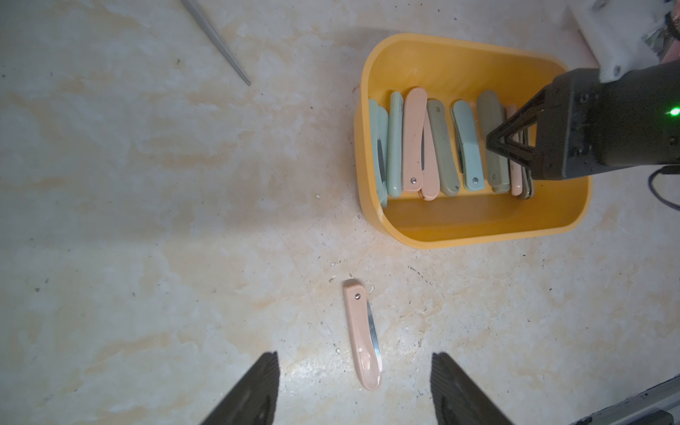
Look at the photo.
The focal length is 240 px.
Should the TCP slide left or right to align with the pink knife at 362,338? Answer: Going by the photo, right.
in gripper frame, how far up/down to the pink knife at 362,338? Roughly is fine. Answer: The gripper should go 0.11m down.
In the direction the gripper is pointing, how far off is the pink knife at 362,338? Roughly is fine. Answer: About 0.09m, forward only.
